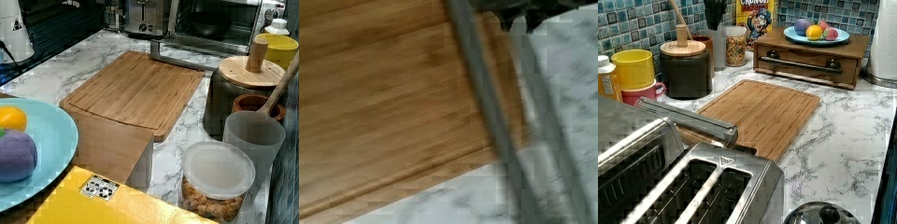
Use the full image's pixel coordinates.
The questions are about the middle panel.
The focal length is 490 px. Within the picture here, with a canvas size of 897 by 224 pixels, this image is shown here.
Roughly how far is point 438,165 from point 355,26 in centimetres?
14.0

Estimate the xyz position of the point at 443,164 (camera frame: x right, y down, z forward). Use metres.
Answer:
(-0.004, 0.045, 0.426)

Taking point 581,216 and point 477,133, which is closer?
point 581,216

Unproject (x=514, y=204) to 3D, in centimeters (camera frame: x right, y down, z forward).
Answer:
(6.1, 8.5, 46.1)

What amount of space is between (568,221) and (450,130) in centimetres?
14.8

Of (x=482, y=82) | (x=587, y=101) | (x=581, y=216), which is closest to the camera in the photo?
(x=581, y=216)

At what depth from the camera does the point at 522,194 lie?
42.3 cm

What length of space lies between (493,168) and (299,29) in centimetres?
21.2

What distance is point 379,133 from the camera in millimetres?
414

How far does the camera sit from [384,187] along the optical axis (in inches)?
16.06

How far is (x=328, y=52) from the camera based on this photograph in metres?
0.412

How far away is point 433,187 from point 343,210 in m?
0.085

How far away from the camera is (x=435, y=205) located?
43.7cm

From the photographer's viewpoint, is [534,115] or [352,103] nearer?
[352,103]

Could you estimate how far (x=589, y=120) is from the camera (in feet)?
1.649

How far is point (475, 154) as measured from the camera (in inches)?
17.18

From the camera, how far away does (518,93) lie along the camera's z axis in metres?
0.460

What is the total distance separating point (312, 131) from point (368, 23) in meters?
0.106

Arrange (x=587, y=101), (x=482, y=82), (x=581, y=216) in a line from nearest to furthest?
1. (x=581, y=216)
2. (x=482, y=82)
3. (x=587, y=101)

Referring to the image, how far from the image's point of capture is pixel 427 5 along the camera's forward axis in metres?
0.447

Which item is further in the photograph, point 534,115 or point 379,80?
point 534,115

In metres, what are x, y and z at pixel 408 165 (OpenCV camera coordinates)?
(-0.034, 0.045, 0.417)

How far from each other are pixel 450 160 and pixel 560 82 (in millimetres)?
151
